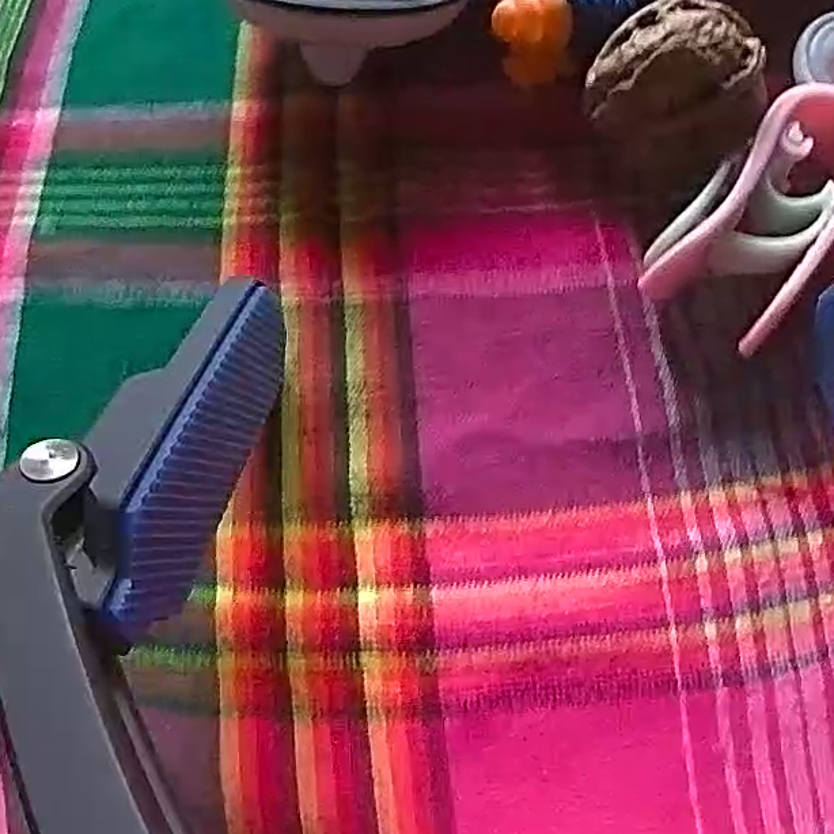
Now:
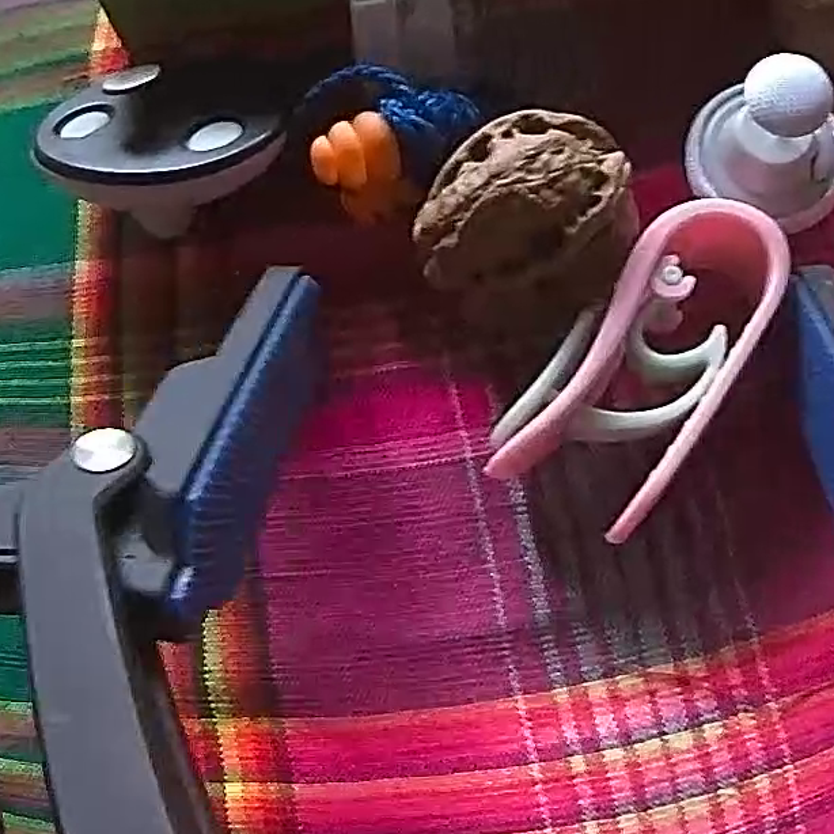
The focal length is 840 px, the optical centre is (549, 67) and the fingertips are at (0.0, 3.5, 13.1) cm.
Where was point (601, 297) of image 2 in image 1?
[739, 150]
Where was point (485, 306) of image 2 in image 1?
[642, 149]
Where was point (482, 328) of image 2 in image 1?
[627, 177]
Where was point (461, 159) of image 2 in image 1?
[630, 27]
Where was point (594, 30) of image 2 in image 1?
out of view
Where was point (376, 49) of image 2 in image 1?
out of view
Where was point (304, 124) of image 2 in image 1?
out of view
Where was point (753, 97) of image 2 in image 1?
out of view
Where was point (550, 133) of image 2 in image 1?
[709, 12]
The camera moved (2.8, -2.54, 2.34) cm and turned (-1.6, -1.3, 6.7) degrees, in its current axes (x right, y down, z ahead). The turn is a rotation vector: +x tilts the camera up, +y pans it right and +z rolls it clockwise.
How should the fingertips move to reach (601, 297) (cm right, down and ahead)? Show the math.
In image 1: (739, 150)
Lens distortion: small
Corrected for the turn = (739, 150) rotated by (1.6, 1.3, -6.7) degrees = (766, 103)
Parallax in y = 103 - 297 = -194 px
Pixels from centre = 103 - 67 = 36 px
Depth = (focal length * move down - pixels from centre * move ahead) / parallax = (840 * (-2.54) - 36 * 2.34) / (-194) = (-2133.6 - 84.24) / (-194) = -2217.84 / (-194) = 11.4 cm
Right of the camera = (x - centre x) * depth / focal length = (601 - 549) * 11.4 / 840 = 0.7 cm
Down from the camera = (y - centre y) * depth / focal length = (297 - 67) * 11.4 / 840 = 3.1 cm
Offset = (right, down, depth) - fingertips = (0.7, 3.1, 11.4) - (0.0, 3.5, 13.1) = (0.7, -0.4, -1.7) cm
Is that point where the fingertips would close? yes
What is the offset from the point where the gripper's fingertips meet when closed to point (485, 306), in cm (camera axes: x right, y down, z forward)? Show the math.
In image 1: (642, 149)
Lens distortion: small
Corrected for the turn = (642, 149) rotated by (1.6, 1.3, -6.7) degrees = (669, 113)
Parallax in y = 113 - 306 = -193 px
Pixels from centre = 113 - 67 = 46 px
Depth = (focal length * move down - pixels from centre * move ahead) / parallax = (840 * (-2.54) - 46 * 2.34) / (-193) = (-2133.6 - 107.64) / (-193) = -2241.24 / (-193) = 11.6 cm
Right of the camera = (x - centre x) * depth / focal length = (485 - 549) * 11.6 / 840 = -0.9 cm
Down from the camera = (y - centre y) * depth / focal length = (306 - 67) * 11.6 / 840 = 3.3 cm
Offset = (right, down, depth) - fingertips = (-0.9, 3.3, 11.6) - (0.0, 3.5, 13.1) = (-0.9, -0.2, -1.5) cm
Is that point where the fingertips would close? yes
